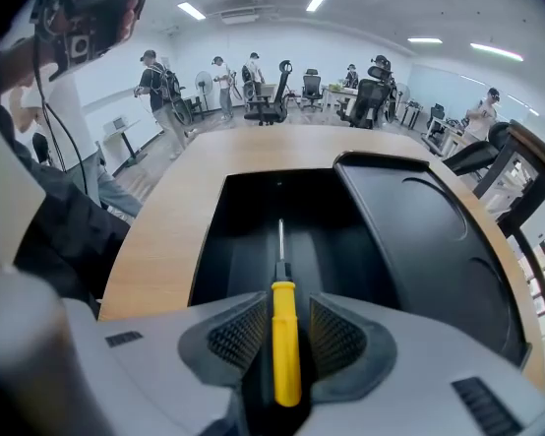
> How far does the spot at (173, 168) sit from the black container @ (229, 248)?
The direct distance between the black container @ (229, 248) and the spot at (173, 168) works out to 274 millimeters.
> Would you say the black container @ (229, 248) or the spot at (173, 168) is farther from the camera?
Of the black container @ (229, 248) and the spot at (173, 168), the one farther from the camera is the spot at (173, 168).
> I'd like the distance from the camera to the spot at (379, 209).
From the viewpoint of this photo, the spot at (379, 209) is 100 millimeters away.
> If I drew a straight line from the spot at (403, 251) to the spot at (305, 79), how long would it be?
The distance of the spot at (403, 251) from the spot at (305, 79) is about 4889 millimeters.
